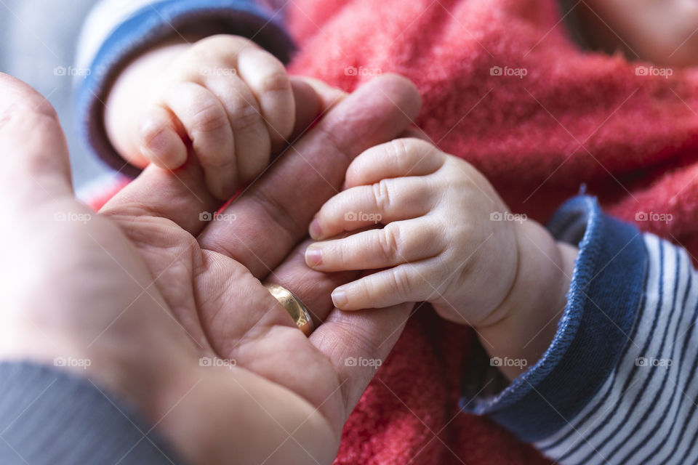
> What is the longest dimension of the blue knit cuff at pixel (576, 327), in cm? Answer in a sentence.
It's 7.8 cm long.
> how far is the blue knit cuff at pixel (576, 327) from the gold wedding ring at pixel (292, 306) in real life
Measure in cm. Tell me briefly.
Best guess: 9.0 cm.
